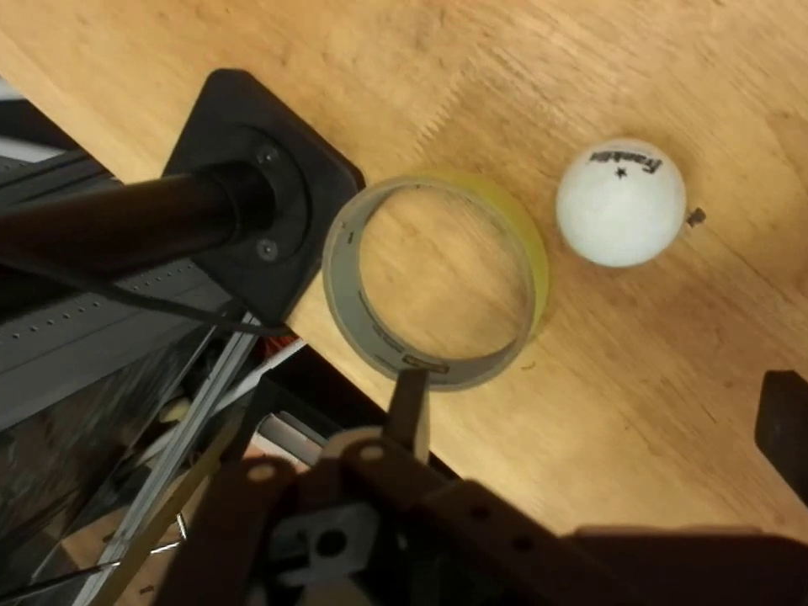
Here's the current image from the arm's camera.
(1) Can I get the width of the white Franklin ball seen at 620,204?
Solution: 0.039 metres
(2) distance from camera to the table seen at 653,370?
Solution: 0.234 metres
(3) Distance of the white Franklin ball seen at 620,204 from the lens?
Solution: 0.180 metres
(4) Estimate the distance that separates the yellow tape roll seen at 534,252 and the white Franklin ball seen at 620,204.
Solution: 0.046 metres
